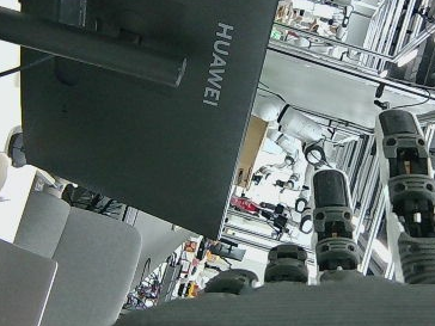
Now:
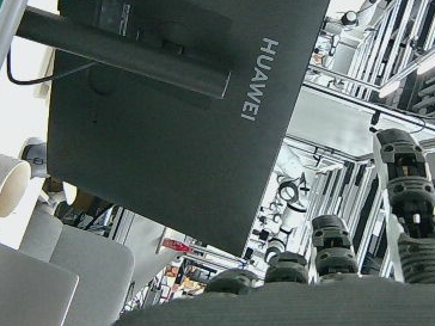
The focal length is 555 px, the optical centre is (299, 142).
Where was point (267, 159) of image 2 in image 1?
[233, 144]
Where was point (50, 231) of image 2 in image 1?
[58, 213]
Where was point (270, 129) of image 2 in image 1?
[234, 114]
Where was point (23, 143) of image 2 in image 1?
[9, 133]
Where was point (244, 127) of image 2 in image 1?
[207, 112]
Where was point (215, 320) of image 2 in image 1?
on the gripper
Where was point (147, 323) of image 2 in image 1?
on the gripper
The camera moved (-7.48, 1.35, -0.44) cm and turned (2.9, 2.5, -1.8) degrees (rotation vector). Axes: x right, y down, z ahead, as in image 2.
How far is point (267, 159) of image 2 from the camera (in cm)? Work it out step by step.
In image 1: (233, 144)
Lens distortion: small
With the camera's turn undone = (233, 144) rotated by (-2.9, -2.5, 1.8) degrees = (208, 170)
Disparity in x = 208 − 267 = -59 px
Pixels from centre = 208 − 299 = -91 px
Depth = (focal length × move right − pixels from centre × move ahead) / disparity = (555 × (-7.48) − (-91) × (-0.44)) / (-59) = (-4151.4 − 40.04) / (-59) = -4191.44 / (-59) = 71.0 cm
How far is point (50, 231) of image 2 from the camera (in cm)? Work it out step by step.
In image 1: (58, 213)
Lens distortion: small
With the camera's turn undone = (58, 213) rotated by (-2.9, -2.5, 1.8) degrees = (24, 235)
Disparity in x = 24 − 50 = -26 px
Pixels from centre = 24 − 299 = -275 px
Depth = (focal length × move right − pixels from centre × move ahead) / disparity = (555 × (-7.48) − (-275) × (-0.44)) / (-26) = (-4151.4 − 121) / (-26) = -4272.4 / (-26) = 164.3 cm
